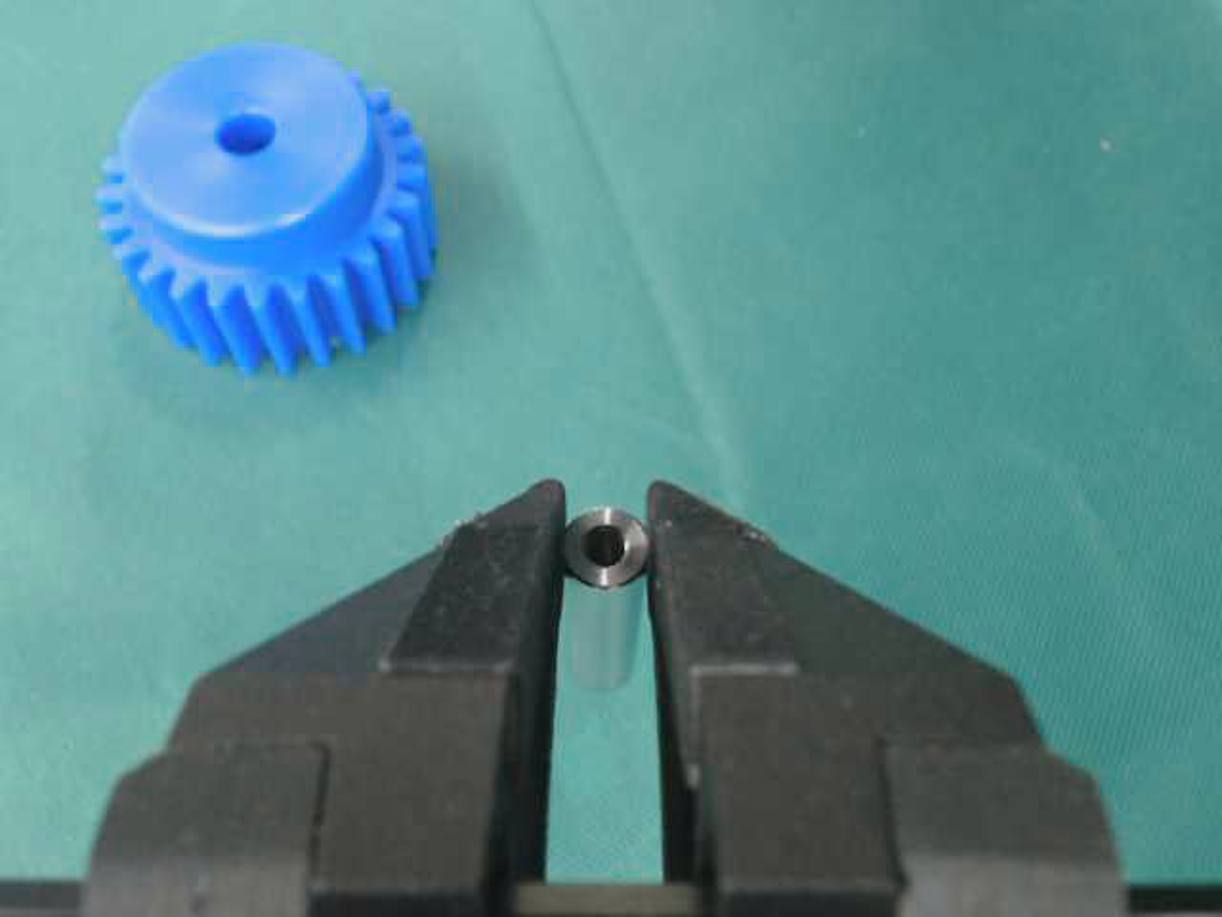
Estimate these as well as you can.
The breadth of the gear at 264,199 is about 7.6 cm.
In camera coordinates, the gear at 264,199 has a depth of 27.9 cm.
